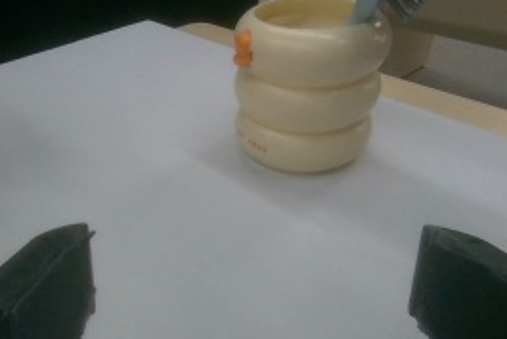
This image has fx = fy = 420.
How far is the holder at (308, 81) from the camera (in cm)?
28.5
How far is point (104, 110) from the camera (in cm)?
40.5
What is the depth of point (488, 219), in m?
0.27
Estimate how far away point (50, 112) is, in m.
0.41
